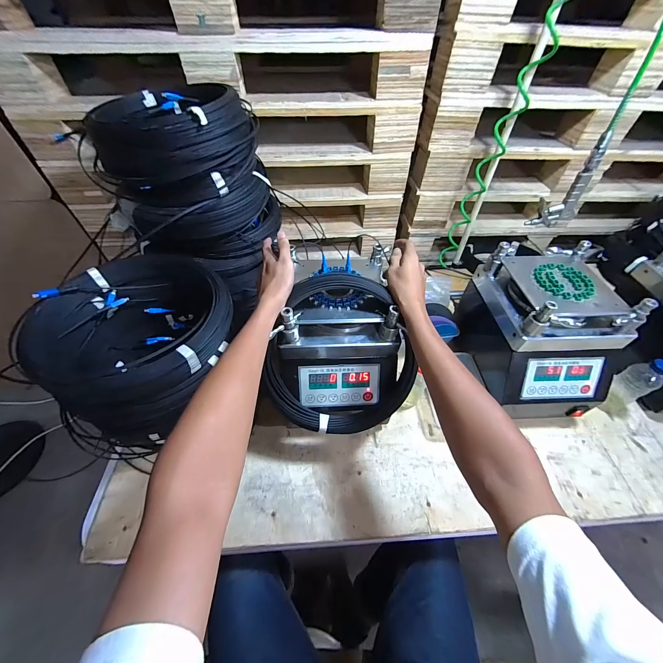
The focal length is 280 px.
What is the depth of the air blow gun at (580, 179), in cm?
55.8
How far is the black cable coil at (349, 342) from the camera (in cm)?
49.0
